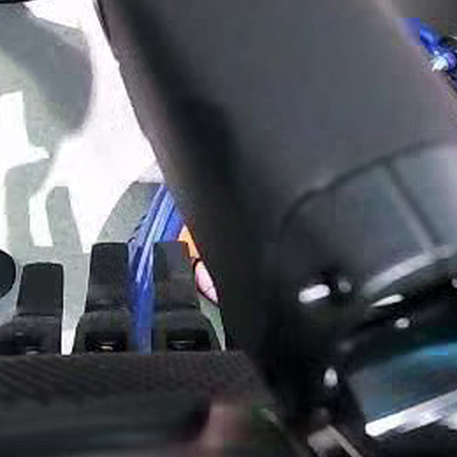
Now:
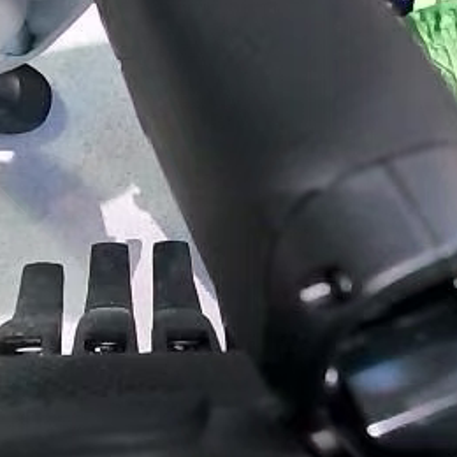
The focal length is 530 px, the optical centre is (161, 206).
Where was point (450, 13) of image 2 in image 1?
hidden
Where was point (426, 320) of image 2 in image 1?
on the gripper
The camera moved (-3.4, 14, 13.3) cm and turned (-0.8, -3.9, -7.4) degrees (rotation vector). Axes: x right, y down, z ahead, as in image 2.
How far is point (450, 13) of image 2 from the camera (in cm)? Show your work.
Same point in image 1: hidden, so can't triangulate
Depth by eye ≈ 32.2 cm
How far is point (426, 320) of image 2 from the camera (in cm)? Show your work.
Same point in image 1: it moves with the camera, so can't triangulate
Depth by eye ≈ 5.9 cm
